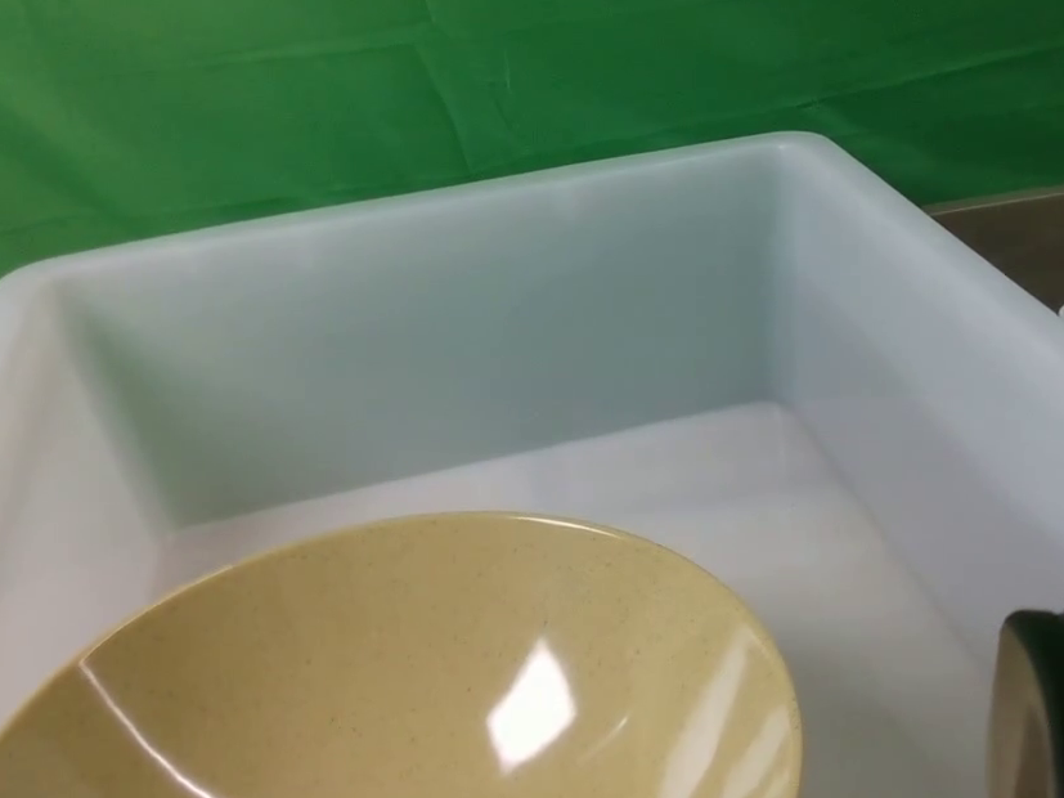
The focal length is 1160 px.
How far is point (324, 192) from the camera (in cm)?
60.7
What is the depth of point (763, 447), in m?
0.627
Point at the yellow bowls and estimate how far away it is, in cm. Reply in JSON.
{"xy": [412, 684], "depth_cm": 40.5}
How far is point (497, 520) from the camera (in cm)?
41.3
